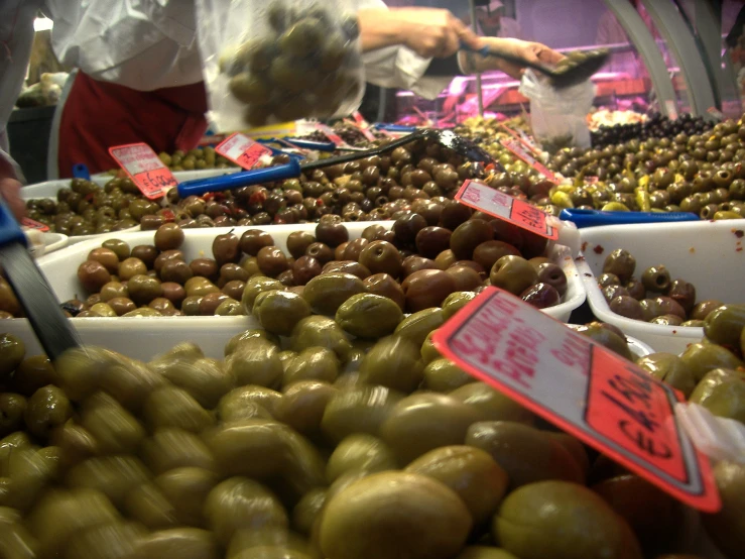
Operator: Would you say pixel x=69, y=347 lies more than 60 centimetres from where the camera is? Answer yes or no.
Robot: No.
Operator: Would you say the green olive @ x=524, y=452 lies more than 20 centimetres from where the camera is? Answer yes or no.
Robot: Yes.
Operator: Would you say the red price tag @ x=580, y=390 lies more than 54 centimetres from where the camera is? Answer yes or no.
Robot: No.
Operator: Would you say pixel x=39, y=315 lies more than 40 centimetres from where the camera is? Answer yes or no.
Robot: No.
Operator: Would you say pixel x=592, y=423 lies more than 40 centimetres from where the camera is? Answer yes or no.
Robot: No.
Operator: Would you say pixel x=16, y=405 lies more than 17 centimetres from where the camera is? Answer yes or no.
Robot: Yes.
